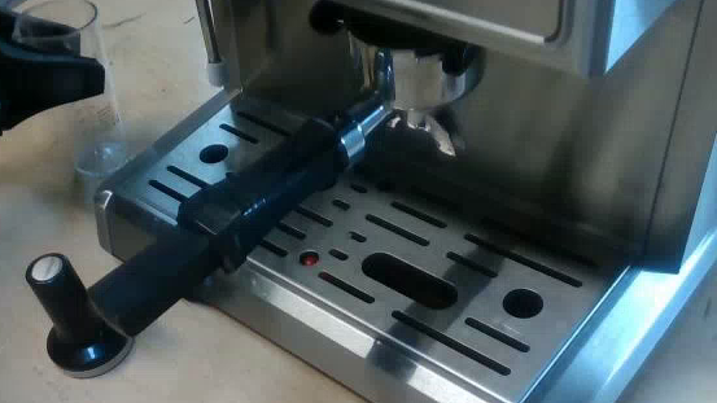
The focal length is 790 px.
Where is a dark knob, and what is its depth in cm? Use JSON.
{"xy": [84, 345], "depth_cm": 46.4}
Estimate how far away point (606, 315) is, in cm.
37.4
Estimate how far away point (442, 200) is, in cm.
43.8
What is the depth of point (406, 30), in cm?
31.0
